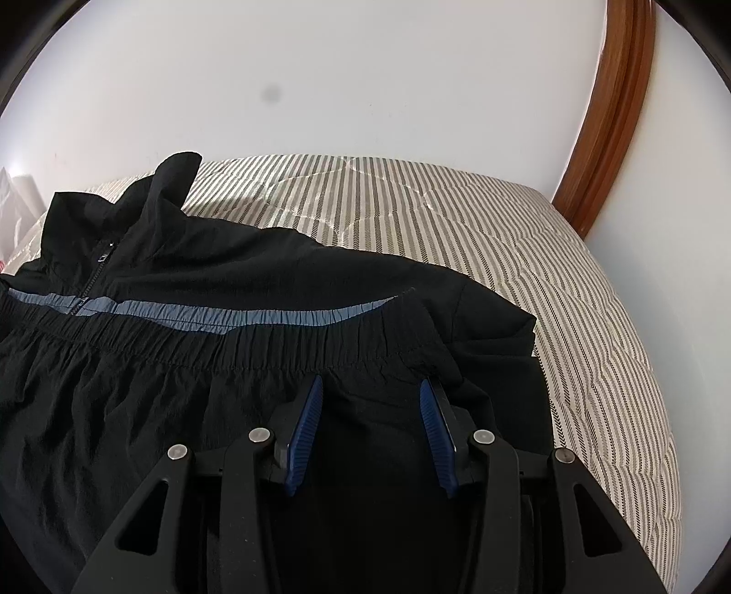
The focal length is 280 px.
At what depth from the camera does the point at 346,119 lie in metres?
0.26

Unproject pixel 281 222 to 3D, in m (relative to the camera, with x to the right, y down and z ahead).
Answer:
(-0.070, -0.066, 0.197)

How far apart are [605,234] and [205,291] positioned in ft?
1.37

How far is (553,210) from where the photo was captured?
0.29 m

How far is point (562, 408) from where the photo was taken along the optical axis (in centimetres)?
12.9

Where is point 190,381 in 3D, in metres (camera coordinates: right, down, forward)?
(-0.090, 0.035, 0.114)

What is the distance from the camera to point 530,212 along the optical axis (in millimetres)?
273

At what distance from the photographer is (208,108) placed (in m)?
0.22

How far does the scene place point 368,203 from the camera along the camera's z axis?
0.23m

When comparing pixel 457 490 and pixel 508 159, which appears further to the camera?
pixel 508 159

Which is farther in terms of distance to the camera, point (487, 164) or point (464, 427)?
point (487, 164)

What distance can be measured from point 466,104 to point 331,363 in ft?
1.02

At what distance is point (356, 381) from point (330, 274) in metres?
0.06

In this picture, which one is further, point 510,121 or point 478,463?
point 510,121

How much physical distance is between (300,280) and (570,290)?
0.21m

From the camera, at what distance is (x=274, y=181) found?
238mm

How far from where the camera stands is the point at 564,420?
124 mm

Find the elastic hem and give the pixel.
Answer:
(256, 347)
